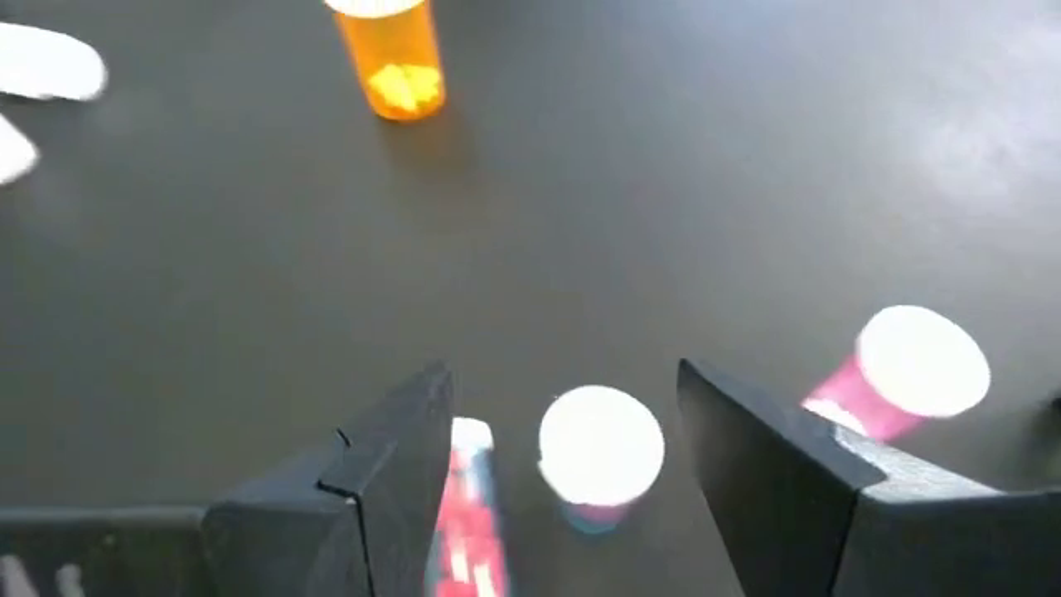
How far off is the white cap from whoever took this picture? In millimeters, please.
124
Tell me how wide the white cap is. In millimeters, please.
28
